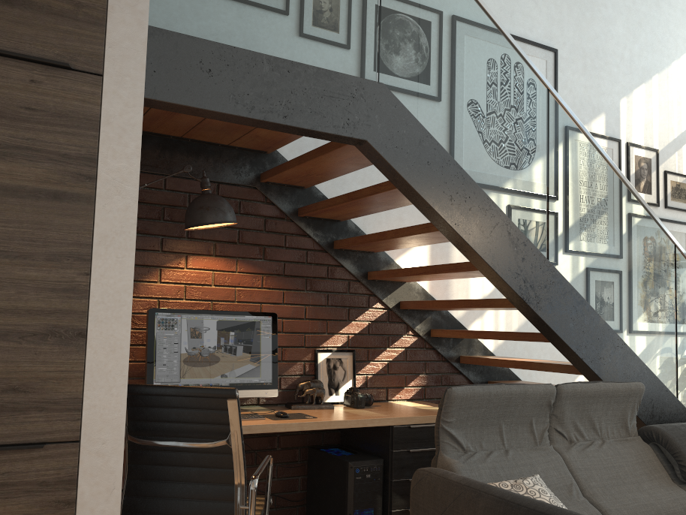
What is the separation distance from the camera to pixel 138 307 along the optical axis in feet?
11.4

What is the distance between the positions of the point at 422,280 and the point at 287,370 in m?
0.99

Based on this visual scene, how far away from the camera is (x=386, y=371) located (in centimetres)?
422

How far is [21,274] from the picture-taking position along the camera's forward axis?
1.97m

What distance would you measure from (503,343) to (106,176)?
3353mm

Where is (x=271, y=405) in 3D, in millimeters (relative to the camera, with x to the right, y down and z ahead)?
(-413, 850, 3821)

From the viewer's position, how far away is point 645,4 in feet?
19.2

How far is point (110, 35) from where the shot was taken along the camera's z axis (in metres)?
2.16

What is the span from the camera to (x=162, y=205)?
3.59 meters

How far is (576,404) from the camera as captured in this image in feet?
10.4

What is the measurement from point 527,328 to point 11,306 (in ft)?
12.3

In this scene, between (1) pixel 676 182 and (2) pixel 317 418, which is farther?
(1) pixel 676 182

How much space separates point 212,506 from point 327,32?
6.38 feet

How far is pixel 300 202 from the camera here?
3.98 m

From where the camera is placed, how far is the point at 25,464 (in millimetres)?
1938

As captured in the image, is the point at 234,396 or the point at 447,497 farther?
the point at 447,497

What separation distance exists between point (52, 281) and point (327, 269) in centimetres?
220

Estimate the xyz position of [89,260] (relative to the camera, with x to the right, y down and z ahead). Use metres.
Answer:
(-0.79, 0.01, 2.07)

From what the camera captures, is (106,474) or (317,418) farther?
(317,418)

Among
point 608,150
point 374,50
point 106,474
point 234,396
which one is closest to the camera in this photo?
point 106,474

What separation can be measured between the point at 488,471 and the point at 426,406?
1276 millimetres

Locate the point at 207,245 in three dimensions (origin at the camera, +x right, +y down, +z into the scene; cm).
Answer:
(-75, -6, 368)

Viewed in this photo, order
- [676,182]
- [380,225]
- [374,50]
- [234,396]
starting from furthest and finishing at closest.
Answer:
[676,182] > [380,225] > [374,50] > [234,396]
